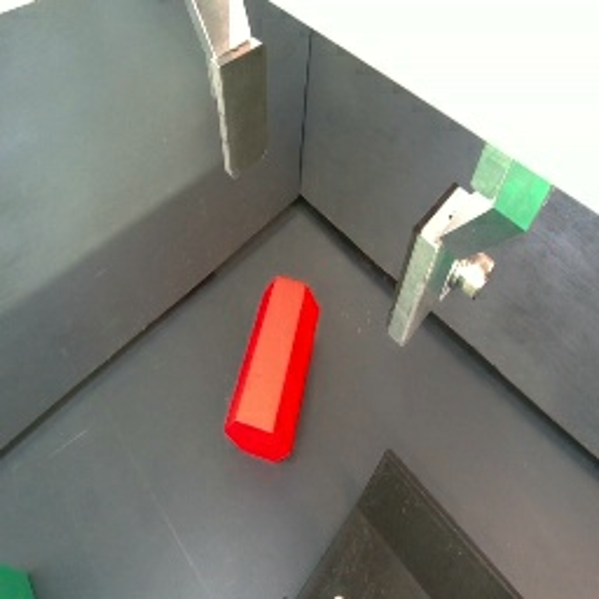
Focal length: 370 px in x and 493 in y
How far is the surface at (19, 249) located from the surface at (279, 361)?
A. 209 mm B. 97 mm C. 451 mm
A

What is the distance between the camera and the surface at (101, 291)?
A. 143 mm B. 663 mm C. 308 mm
C

Could you estimate how far the surface at (19, 249) is from the camera?
A. 183 mm B. 278 mm
B

Compare the surface at (277, 558) with the surface at (387, 29): which one is closer to the camera?
A. the surface at (277, 558) B. the surface at (387, 29)
B

Checking: how far is the surface at (101, 291) from the surface at (115, 466)?
A. 201 mm B. 109 mm
B

How far back from the lens is the surface at (188, 536)?
A. 61 mm B. 256 mm C. 125 mm D. 522 mm
B

Checking: how far is the surface at (115, 466) from my camera right now?
A. 278 mm B. 571 mm
A

